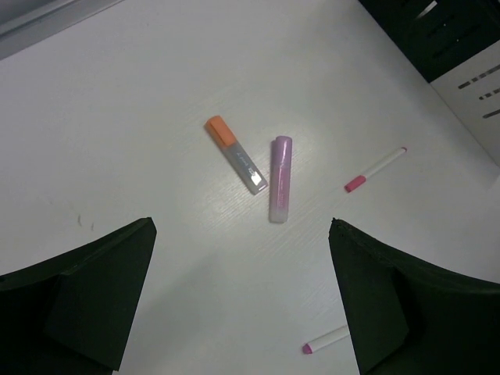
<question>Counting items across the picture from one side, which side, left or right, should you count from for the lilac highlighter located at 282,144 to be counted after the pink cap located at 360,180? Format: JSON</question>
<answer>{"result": "right"}</answer>
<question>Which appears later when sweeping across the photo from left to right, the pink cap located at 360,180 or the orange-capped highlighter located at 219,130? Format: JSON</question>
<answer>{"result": "the pink cap"}</answer>
